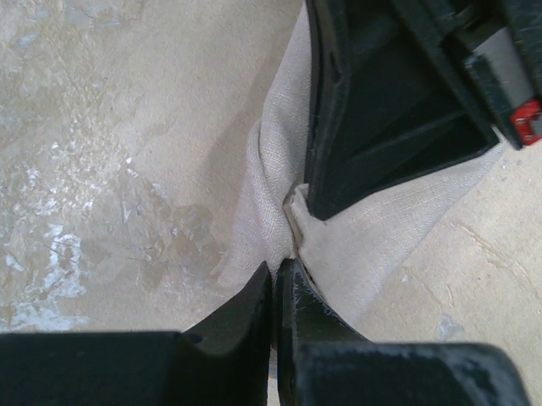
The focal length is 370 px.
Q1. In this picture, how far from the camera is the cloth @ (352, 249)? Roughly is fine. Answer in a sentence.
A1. The camera sees the cloth @ (352, 249) at a depth of 17 cm.

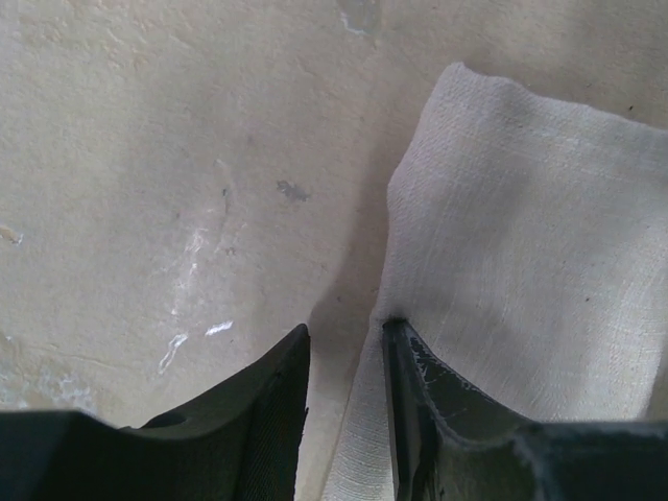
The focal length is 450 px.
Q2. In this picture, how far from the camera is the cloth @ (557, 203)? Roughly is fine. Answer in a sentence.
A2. The camera sees the cloth @ (557, 203) at a depth of 14 cm.

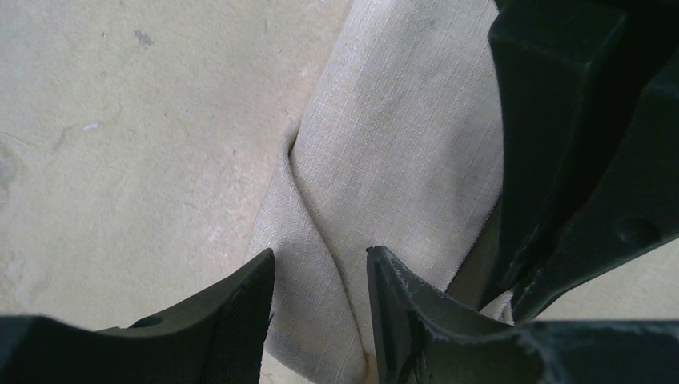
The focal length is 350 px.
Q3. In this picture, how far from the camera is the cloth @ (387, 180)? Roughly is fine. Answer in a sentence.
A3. The camera sees the cloth @ (387, 180) at a depth of 15 cm.

